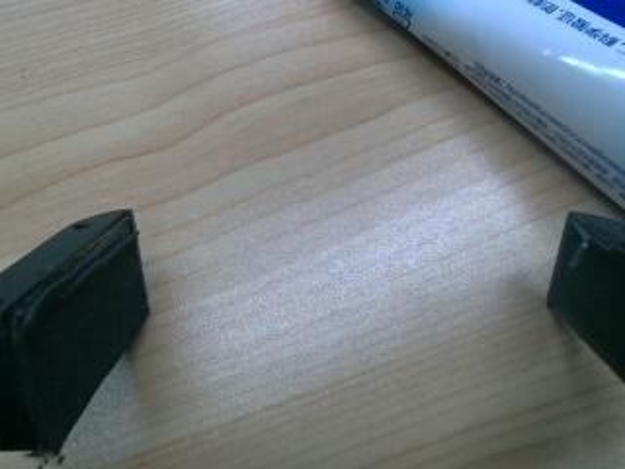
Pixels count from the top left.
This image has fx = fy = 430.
Give me the depth of the tube at column 588, row 108. Reply in plain English.
Answer:
The camera sees the tube at column 588, row 108 at a depth of 3.7 in.
Which is closer to the camera if you compare pixel column 57, row 163 and pixel column 131, row 270? Reply in plain English.
Answer:
Looking at pixel column 57, row 163 and pixel column 131, row 270, the camera sits closer to pixel column 131, row 270.
How far from the camera would you say pixel column 483, row 276 is? Reply in plain English.
Answer:
The camera sees pixel column 483, row 276 at a depth of 4.0 in.
Find the distance between pixel column 346, row 182 and the camera. Reply in plain English.
Answer:
In camera coordinates, pixel column 346, row 182 has a depth of 4.4 in.
I'd like to know the distance between pixel column 346, row 182 and the tube at column 588, row 108. Reply in plain English.
Answer:
The Euclidean distance from pixel column 346, row 182 to the tube at column 588, row 108 measures 2.3 in.
If you stretched a string from pixel column 389, row 331 straight to pixel column 483, row 276, how long would it be? Reply in plain English.
Answer:
Straight-line distance, pixel column 389, row 331 to pixel column 483, row 276: 1.1 in.
